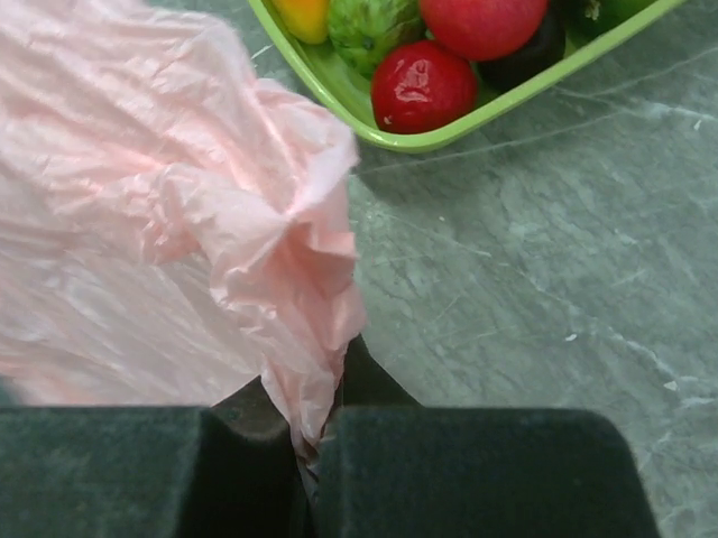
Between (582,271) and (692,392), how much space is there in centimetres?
11.1

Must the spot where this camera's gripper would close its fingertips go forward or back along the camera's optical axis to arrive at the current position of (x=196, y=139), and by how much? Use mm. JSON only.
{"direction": "back", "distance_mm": 57}

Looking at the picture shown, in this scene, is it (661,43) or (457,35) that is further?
(661,43)

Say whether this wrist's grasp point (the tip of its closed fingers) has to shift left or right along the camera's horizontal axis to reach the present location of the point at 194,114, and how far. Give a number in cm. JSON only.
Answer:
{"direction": "left", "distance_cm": 2.4}

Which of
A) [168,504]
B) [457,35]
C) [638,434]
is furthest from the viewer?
[638,434]

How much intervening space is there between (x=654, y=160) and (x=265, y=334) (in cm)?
38.8

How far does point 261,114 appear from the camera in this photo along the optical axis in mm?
86

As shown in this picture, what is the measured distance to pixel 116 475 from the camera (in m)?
0.030

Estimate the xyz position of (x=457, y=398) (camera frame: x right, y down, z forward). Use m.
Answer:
(0.072, 0.096, 0.361)

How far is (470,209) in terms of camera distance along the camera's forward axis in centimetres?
37.9

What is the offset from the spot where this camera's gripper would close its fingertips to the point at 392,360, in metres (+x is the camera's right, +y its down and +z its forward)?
(0.032, 0.051, 0.222)

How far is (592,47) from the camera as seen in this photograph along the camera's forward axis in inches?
11.85

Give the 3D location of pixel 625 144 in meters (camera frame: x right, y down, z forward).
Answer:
(0.203, -0.095, 0.370)

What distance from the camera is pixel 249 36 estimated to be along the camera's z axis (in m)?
0.423

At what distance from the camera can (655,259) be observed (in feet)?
1.170

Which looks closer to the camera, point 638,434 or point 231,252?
point 231,252

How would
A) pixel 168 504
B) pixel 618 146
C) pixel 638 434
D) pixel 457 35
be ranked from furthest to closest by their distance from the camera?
pixel 618 146 → pixel 638 434 → pixel 457 35 → pixel 168 504

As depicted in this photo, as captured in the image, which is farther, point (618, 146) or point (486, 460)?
point (618, 146)

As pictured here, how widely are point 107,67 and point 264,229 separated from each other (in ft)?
0.213

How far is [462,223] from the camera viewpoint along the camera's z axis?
378 mm

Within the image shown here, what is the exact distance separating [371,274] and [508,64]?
0.178 m

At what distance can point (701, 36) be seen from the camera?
0.374 meters

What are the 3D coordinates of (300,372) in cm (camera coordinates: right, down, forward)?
(-1.2, 2.1, 9.7)

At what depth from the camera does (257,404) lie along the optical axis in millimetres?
81

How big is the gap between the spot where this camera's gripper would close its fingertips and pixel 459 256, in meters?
0.243

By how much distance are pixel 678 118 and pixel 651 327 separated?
6.33 inches

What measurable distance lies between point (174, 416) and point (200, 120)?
7.3 cm
